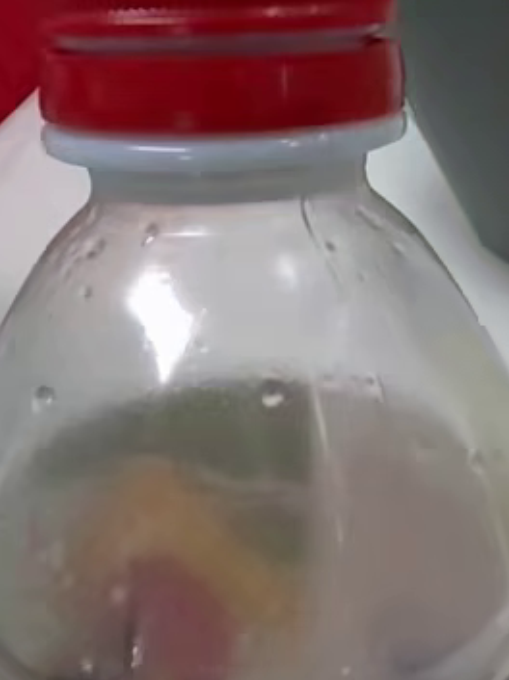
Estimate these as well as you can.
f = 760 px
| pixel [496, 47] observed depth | 12 inches |
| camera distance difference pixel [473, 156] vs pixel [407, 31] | 2 inches |
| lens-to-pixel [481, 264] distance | 18 inches |
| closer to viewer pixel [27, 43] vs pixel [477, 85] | pixel [477, 85] |
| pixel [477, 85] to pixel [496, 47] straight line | 1 inch |
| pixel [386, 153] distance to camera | 22 inches |
